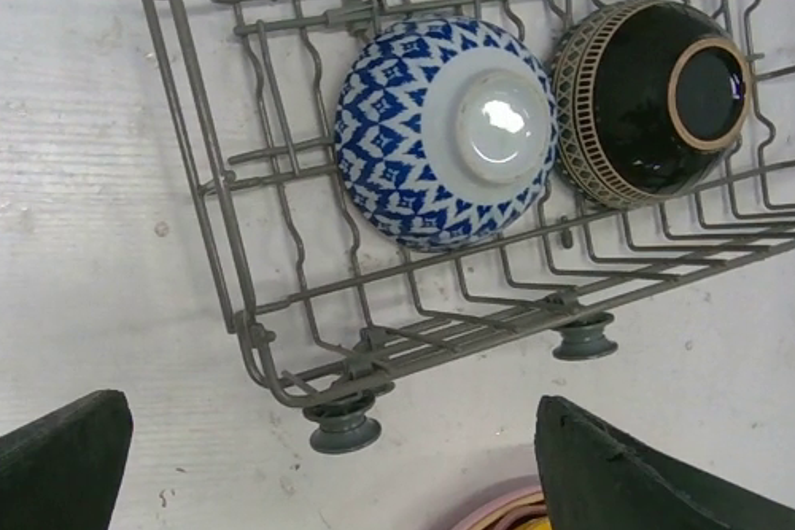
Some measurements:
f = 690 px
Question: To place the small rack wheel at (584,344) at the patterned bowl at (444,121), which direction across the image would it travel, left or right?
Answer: left

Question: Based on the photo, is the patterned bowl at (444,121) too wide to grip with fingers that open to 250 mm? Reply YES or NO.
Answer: NO

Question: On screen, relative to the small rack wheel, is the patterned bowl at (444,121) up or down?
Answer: up

